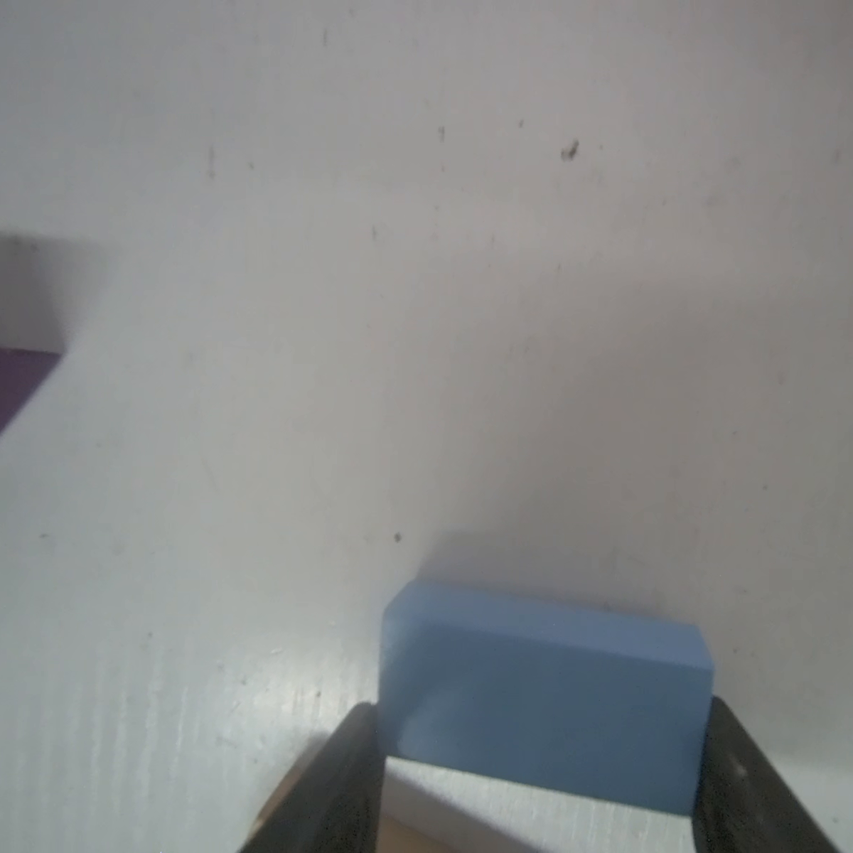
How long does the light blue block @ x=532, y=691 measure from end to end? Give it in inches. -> 2.2 in
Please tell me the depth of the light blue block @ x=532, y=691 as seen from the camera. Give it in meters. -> 0.081 m
